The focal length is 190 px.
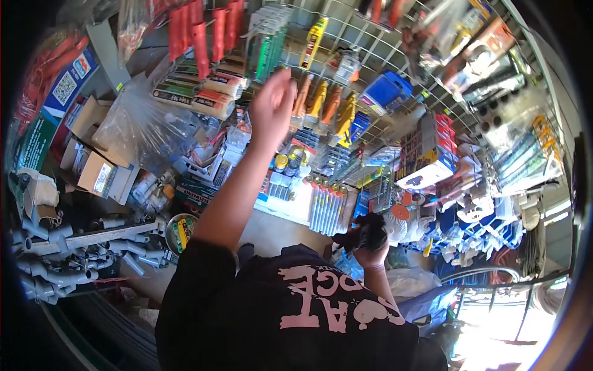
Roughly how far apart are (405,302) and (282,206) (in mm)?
1262

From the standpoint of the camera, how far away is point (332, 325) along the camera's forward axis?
20.6 cm

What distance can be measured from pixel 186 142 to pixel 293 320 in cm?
68.1

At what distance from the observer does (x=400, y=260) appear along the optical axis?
1454 millimetres

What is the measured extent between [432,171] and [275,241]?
1313 millimetres

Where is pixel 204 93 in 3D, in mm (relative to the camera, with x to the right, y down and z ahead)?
(-245, -231, 424)

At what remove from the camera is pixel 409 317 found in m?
0.99

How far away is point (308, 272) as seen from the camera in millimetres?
364

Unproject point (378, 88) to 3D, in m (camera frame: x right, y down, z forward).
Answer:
(0.232, -0.262, 0.460)

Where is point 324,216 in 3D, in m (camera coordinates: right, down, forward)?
(0.177, 0.227, 1.208)

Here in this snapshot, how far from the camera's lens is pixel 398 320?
0.22m

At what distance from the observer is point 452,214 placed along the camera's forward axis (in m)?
0.91

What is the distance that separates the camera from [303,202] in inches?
46.79

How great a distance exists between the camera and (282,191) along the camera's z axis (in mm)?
1162

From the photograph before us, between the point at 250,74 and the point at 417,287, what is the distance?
1.69 metres

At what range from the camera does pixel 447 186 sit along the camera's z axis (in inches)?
20.39

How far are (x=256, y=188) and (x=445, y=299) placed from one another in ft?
5.87
